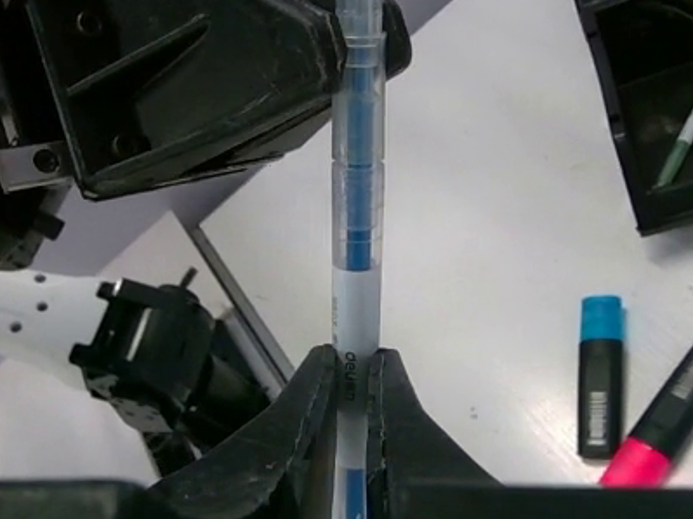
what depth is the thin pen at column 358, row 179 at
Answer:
13.0 cm
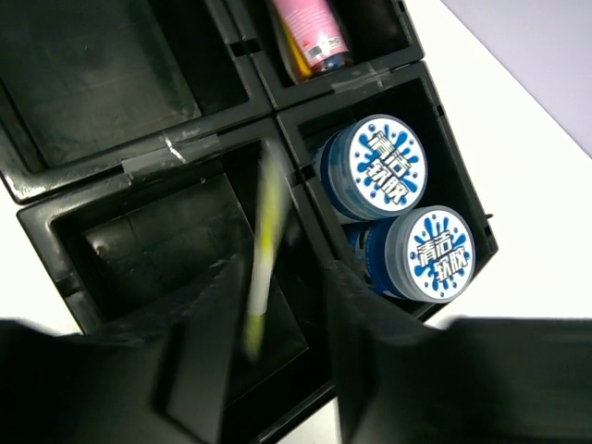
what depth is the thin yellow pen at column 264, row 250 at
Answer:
21.8 cm
